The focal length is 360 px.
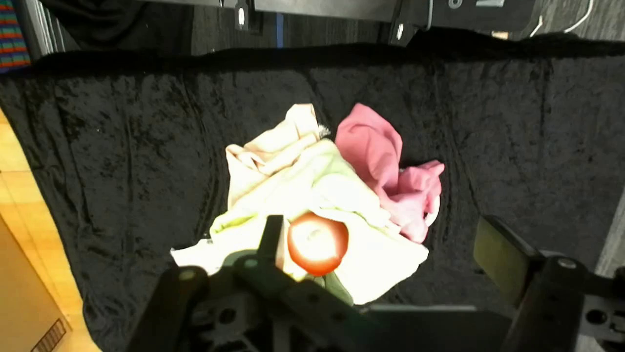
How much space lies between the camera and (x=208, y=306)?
0.105 meters

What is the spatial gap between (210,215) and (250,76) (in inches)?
9.36

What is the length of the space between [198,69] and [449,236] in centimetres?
46.7

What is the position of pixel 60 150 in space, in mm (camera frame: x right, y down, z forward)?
(-390, -43, 551)

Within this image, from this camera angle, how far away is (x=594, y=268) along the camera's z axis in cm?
60.6

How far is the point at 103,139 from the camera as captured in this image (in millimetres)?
543

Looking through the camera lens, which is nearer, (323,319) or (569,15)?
(323,319)

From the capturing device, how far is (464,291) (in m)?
0.639

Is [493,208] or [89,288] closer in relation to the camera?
[493,208]

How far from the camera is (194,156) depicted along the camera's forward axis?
1.803ft

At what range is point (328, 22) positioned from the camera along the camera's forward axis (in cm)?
58.1

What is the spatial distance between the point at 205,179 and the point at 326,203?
220 millimetres

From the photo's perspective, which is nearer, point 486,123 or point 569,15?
point 486,123

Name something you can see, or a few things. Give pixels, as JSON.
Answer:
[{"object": "radish", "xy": [319, 243]}]

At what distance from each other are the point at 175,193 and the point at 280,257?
19.42 inches

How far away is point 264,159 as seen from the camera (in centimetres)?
51.7

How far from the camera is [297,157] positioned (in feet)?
1.658

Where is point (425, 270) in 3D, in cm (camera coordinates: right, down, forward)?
(19.3, 15.9, 62.2)
